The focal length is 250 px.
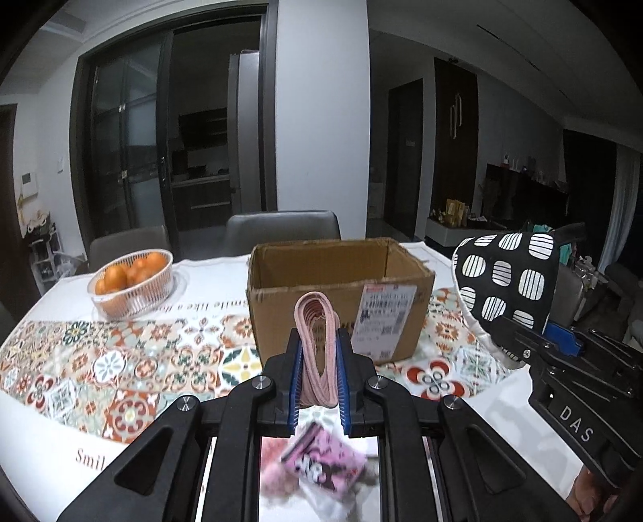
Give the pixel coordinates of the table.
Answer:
(52, 422)

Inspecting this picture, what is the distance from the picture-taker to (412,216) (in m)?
2.872

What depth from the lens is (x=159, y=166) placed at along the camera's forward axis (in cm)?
123.5

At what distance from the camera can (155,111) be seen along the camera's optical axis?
1.056 metres

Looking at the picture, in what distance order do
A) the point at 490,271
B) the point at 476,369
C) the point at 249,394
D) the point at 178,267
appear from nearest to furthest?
the point at 249,394 → the point at 490,271 → the point at 476,369 → the point at 178,267

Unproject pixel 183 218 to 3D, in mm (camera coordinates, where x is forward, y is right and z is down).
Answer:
(3022, -1884, -762)

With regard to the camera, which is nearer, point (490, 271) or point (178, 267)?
point (490, 271)

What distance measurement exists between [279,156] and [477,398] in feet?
4.675

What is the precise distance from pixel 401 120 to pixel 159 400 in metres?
3.550

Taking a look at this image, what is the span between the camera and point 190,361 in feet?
1.127

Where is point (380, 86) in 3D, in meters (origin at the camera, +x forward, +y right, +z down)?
(2.795, 0.907, -2.743)

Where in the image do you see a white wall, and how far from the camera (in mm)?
(322, 121), 1253 mm

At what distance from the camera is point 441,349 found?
1.207 ft

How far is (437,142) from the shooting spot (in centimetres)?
210.6

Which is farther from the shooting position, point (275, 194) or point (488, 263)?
point (275, 194)

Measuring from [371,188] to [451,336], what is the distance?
3.438 metres

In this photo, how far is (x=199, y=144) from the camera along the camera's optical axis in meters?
2.877

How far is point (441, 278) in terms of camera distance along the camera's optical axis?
588mm

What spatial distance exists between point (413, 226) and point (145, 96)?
9.985 feet
